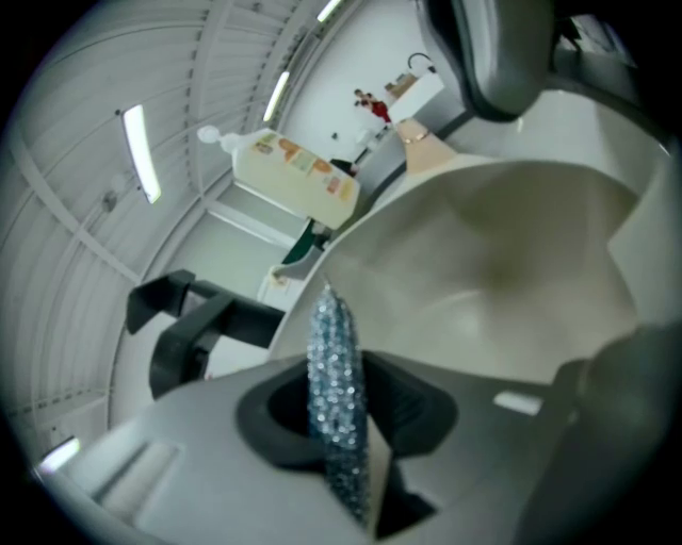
From where this photo was taken, how far away is point 285,283? A rough figure will do. -> 47 inches
Which sits in front relative to the camera, point 486,266 or point 403,376? -> point 403,376
depth check: point 234,210 vs point 374,375, which is farther -> point 234,210
Going by depth from the camera, is point 276,254 the nearer one relative to point 291,171? True or false? -> false
Point 486,266 and point 291,171: distance? A rough figure will do. -> 11 inches
